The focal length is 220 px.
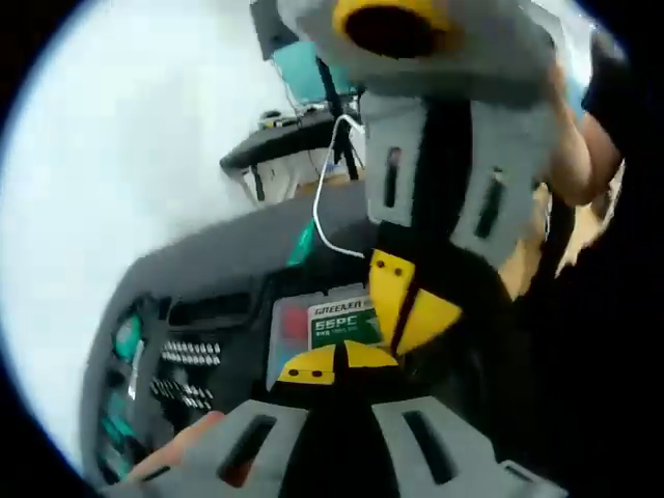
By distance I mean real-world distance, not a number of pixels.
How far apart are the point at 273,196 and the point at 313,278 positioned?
1.184 meters

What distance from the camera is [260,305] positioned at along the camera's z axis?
0.155m

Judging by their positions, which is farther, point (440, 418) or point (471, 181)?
point (471, 181)

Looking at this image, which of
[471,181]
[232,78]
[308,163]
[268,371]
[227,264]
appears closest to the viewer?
[471,181]

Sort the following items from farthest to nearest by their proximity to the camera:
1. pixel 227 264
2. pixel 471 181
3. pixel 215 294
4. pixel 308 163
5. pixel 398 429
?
pixel 308 163, pixel 227 264, pixel 215 294, pixel 471 181, pixel 398 429

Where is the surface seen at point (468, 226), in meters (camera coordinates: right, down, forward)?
(0.050, -0.008, 0.071)

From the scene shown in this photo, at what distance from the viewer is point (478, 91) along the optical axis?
45 millimetres

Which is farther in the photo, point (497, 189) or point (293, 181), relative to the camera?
point (293, 181)

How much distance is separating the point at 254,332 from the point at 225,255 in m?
0.158

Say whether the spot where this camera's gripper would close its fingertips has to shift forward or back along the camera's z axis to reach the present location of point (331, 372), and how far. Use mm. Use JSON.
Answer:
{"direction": "back", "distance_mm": 47}

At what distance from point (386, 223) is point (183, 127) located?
3.149 ft

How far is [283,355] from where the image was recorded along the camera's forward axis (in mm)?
125

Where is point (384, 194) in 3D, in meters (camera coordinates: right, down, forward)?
(0.021, -0.024, 0.094)

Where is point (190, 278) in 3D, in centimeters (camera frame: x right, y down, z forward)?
(-19.4, 3.9, 24.5)

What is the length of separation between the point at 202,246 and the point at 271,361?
259 millimetres

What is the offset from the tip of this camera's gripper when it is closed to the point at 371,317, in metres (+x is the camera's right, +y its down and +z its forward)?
(0.025, -0.007, 0.009)

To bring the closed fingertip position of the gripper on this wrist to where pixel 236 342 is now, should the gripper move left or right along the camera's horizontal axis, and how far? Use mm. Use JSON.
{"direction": "left", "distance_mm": 70}

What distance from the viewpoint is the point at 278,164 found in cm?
139.5

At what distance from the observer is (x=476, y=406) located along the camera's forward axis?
74mm

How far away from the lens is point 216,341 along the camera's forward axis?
141 millimetres

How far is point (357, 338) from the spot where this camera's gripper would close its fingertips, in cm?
1.6

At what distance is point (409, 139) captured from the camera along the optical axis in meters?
0.078

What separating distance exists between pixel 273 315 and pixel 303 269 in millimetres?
45

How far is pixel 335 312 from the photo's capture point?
0.466 ft

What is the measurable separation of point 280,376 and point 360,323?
2.74 inches

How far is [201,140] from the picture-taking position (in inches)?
29.56

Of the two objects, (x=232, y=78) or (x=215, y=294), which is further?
(x=232, y=78)
